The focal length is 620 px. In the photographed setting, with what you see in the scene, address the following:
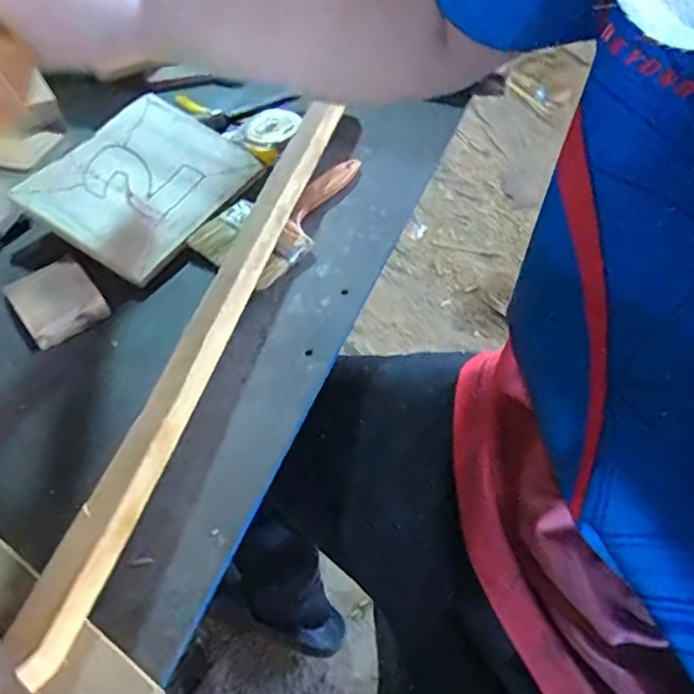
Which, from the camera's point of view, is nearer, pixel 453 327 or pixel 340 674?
pixel 340 674

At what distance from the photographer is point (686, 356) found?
0.266 m

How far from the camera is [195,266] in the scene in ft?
1.739

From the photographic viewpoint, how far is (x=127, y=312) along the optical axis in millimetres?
498

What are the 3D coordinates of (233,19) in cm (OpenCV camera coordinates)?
(-5.2, -15.0, 28.3)

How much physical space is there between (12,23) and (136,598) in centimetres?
30.7

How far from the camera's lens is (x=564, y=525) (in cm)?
34.1

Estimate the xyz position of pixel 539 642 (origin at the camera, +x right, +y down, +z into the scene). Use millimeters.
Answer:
(105, 161, 336)

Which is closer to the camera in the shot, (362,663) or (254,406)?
(254,406)

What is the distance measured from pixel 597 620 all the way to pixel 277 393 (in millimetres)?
251

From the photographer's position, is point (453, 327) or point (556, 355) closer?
point (556, 355)

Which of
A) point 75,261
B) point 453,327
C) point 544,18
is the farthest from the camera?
point 453,327

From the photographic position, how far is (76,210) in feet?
1.738

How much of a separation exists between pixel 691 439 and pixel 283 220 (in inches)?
14.53

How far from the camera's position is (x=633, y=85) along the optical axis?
262 millimetres

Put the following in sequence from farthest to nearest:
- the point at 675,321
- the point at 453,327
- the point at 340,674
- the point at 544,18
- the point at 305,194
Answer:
1. the point at 453,327
2. the point at 340,674
3. the point at 305,194
4. the point at 544,18
5. the point at 675,321

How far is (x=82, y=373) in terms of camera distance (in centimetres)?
46.1

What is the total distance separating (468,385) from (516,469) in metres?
0.095

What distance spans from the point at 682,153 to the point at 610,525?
0.573 feet

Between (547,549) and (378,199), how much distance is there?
0.363m

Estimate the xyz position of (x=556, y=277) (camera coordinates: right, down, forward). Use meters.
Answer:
(0.112, -0.037, 0.329)

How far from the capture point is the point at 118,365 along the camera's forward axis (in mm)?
468

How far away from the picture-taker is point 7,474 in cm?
41.0
